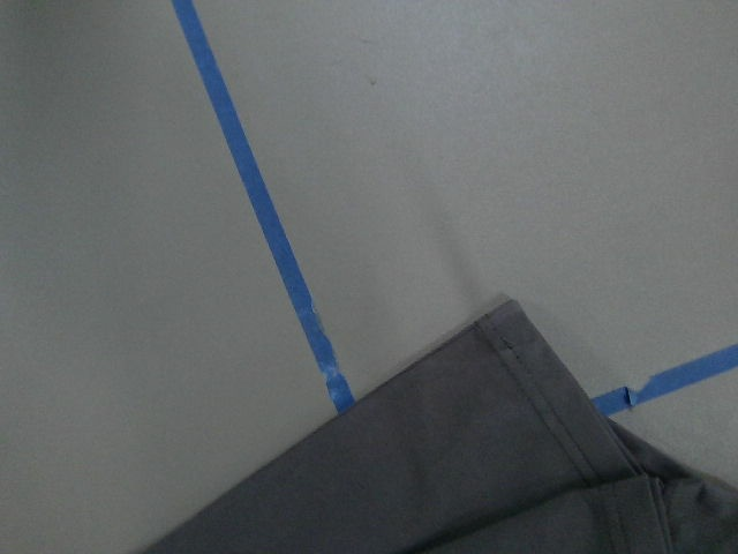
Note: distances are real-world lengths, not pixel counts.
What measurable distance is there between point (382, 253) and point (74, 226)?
161mm

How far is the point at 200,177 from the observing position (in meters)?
0.27

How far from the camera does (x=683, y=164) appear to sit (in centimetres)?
25.0

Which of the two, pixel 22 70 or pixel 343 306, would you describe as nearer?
pixel 343 306

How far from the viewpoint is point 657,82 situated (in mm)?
252

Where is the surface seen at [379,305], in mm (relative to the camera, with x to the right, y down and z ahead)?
(5, 15, 260)

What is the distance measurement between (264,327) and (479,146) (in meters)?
0.14

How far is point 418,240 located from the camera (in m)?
0.26

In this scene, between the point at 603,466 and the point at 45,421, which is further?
the point at 45,421

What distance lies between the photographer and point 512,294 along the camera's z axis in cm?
25.5

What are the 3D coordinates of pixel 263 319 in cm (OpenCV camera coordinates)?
(-5.3, 2.2, 26.6)

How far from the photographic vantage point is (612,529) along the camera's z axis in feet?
0.77

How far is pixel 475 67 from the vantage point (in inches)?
10.25

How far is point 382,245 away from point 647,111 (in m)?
0.14

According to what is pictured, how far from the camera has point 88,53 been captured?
0.919 feet

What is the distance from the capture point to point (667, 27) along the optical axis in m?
0.25

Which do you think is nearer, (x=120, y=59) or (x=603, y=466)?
(x=603, y=466)

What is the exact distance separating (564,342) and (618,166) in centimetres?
8.7

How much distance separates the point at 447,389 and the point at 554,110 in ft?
0.47

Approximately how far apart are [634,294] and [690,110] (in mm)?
91

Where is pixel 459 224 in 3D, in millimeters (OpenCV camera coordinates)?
(43, -25, 258)
